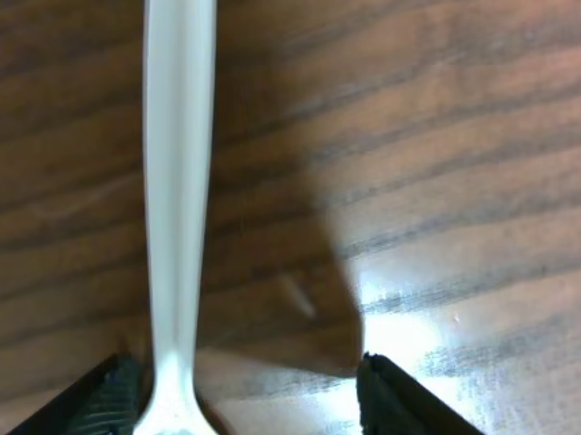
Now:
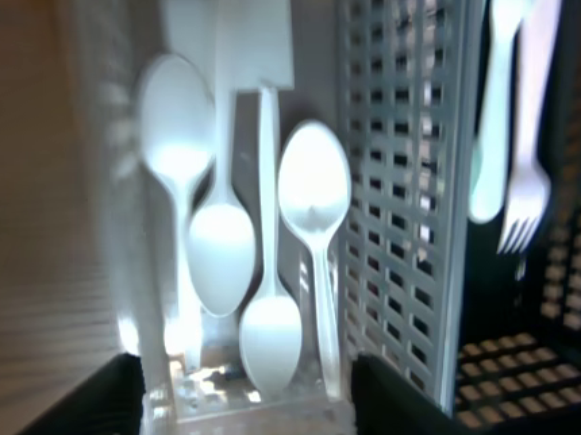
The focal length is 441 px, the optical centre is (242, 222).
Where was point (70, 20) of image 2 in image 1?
out of view
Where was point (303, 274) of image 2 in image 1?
out of view
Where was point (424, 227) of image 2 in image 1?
out of view
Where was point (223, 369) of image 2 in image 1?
out of view
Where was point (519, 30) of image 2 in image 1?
out of view
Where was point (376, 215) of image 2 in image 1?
out of view
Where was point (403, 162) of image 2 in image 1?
out of view
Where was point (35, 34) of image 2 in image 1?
out of view
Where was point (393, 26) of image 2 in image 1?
out of view
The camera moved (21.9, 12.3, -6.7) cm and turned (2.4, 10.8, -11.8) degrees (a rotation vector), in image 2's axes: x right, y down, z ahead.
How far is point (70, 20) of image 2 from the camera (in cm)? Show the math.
Same point in image 1: out of view, so can't triangulate
Depth ≈ 19.6 cm
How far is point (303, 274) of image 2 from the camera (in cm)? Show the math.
Same point in image 1: out of view, so can't triangulate
Depth ≈ 25.0 cm
